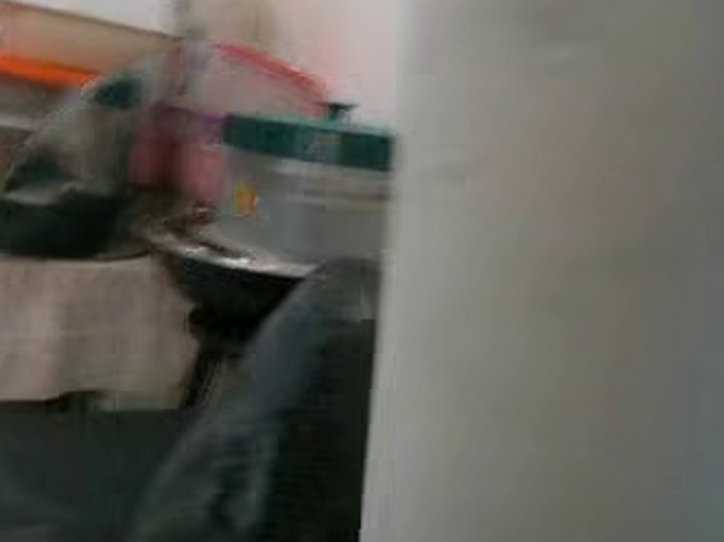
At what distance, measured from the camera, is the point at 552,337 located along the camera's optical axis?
0.196ft

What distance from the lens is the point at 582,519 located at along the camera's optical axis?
0.063m

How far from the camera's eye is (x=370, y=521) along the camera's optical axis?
6.9 cm

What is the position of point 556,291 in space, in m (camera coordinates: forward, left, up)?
(0.058, -0.013, -0.001)

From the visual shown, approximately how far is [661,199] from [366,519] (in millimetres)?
33

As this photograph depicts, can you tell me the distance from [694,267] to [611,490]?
0.017 meters

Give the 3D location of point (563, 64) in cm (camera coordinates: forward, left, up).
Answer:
(5.6, -1.3, 1.3)

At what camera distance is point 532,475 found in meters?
0.064

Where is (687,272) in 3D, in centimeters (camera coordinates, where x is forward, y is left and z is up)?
(5.5, -2.1, 0.0)

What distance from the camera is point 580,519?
0.063 m

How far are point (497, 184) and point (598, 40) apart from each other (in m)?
0.011

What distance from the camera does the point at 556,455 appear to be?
63mm

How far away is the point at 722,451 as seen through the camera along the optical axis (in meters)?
0.059

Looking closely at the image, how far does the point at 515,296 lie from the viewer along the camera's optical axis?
0.196 feet

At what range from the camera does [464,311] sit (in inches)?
2.46
